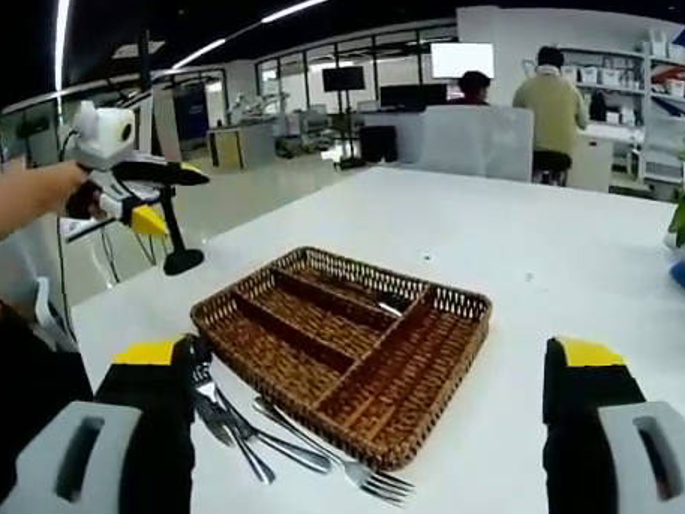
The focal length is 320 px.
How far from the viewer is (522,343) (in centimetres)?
36.4

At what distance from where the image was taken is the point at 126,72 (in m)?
4.265

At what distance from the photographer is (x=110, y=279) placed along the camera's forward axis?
2.239 m

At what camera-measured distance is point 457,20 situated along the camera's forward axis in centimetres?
409.4

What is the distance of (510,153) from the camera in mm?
987

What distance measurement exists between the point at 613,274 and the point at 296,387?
56.6cm

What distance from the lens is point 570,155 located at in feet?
5.675

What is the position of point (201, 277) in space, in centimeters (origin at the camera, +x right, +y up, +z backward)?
(-29.0, -5.1, -61.1)

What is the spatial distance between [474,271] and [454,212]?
294 mm

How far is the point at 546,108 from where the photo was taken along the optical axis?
1.631 metres

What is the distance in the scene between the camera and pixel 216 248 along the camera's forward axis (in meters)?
0.733

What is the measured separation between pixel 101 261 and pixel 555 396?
3497 mm

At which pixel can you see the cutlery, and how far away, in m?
(258,432), 0.305 m

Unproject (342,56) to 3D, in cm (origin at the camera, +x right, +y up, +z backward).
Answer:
(-4.4, 374.9, -511.2)

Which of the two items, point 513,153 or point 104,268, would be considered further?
point 104,268

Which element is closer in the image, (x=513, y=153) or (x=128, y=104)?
(x=128, y=104)

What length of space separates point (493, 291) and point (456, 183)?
610 mm

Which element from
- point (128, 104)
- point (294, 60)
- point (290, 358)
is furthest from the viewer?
point (294, 60)

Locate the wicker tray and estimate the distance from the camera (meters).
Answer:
(427, 369), 0.357 meters
